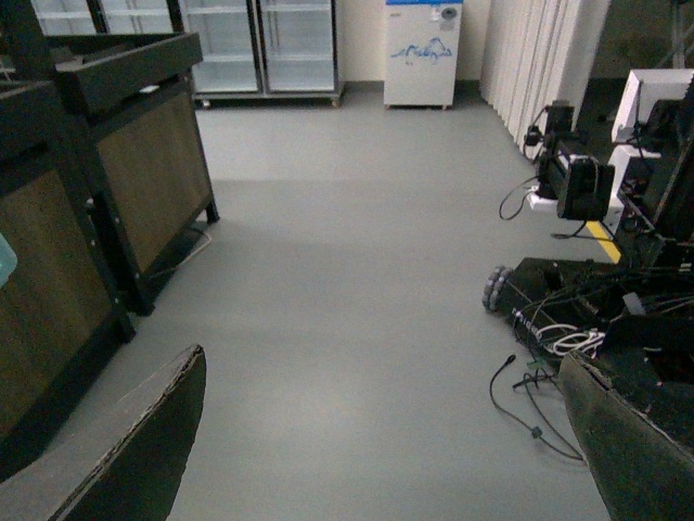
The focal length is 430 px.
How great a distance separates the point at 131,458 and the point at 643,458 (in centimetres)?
8.8

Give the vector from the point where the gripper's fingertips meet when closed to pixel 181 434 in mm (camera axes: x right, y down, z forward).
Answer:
(-41, 11, -14)

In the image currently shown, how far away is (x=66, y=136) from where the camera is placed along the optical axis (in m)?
1.03

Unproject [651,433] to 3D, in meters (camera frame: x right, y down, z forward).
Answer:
(0.052, 0.029, 0.073)

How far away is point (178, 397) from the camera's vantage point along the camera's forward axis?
84 mm

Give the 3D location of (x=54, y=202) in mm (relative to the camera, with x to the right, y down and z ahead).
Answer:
(-682, -147, 997)

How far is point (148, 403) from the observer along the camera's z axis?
3.01 inches

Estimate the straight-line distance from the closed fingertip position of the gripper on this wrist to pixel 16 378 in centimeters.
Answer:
107.9

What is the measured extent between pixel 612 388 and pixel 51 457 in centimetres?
9.8

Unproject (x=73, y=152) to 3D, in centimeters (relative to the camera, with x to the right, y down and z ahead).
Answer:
(-67.0, -27.7, 104.6)

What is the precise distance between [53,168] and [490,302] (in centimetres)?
119.7

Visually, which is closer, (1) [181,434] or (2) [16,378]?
(1) [181,434]

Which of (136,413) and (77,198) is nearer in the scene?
(136,413)

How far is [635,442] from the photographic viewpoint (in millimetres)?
76

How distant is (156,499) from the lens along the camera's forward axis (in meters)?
0.08

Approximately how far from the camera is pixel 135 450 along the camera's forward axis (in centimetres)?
7.1

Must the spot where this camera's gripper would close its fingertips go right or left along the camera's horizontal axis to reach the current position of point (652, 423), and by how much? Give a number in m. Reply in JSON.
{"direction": "right", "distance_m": 0.044}

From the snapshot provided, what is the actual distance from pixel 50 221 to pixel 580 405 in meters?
1.17

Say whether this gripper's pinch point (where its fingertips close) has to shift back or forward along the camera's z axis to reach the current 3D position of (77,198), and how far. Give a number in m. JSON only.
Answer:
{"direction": "forward", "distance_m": 0.967}

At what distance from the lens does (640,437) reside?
7.5 cm

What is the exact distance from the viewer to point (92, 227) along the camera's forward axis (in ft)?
3.67

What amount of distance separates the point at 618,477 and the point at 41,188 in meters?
1.17

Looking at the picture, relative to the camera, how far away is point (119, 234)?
47.07 inches

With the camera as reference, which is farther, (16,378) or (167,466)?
(16,378)
